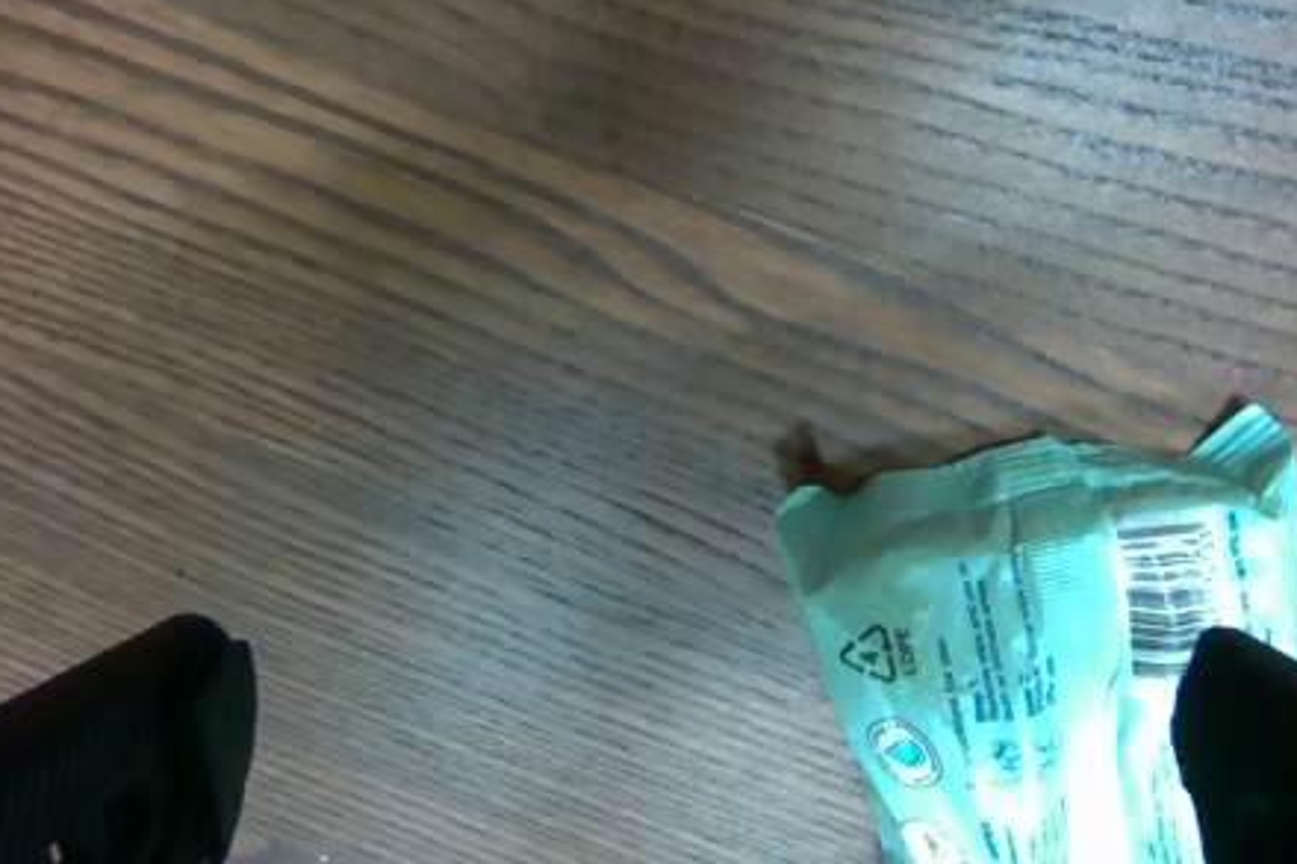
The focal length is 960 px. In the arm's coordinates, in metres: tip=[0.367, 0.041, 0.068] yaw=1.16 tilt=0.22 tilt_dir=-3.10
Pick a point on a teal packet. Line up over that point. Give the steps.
Teal packet: at (1018, 579)
Going straight down, the gripper lands at: (731, 421)
Offset right in the image ≈ 0.045 m
Offset up in the image ≈ -0.016 m
Image right, in the arm's axes = (cos(yaw), sin(yaw)) = (cos(1.16), sin(1.16)) = (0.399, 0.917)
Image up, in the arm's axes = (-sin(yaw), cos(yaw)) = (-0.917, 0.399)
Move = offset right · image right + offset up · image up = 0.045 · (0.399, 0.917) + (-0.016) · (-0.917, 0.399) = (0.033, 0.035) m
Goal = tip + move = (0.367, 0.041) + (0.033, 0.035) = (0.400, 0.076) m
Distance to move = √(0.033² + 0.035²) = 0.048 m
Lined up to begin with (within 0.02 m)? 0.048 ≥ 0.02, so no
